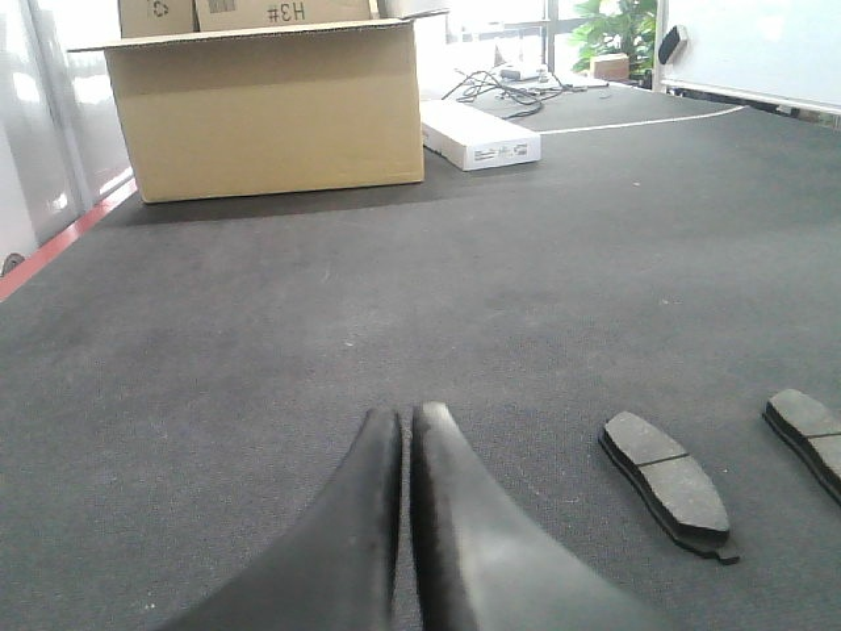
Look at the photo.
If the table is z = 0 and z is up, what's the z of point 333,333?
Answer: ~0.000 m
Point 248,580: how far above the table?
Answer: ~0.200 m
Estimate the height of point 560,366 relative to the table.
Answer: ~0.000 m
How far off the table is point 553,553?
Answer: ~0.197 m
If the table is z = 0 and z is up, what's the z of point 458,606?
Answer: ~0.199 m
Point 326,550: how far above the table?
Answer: ~0.198 m
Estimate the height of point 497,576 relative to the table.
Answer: ~0.199 m
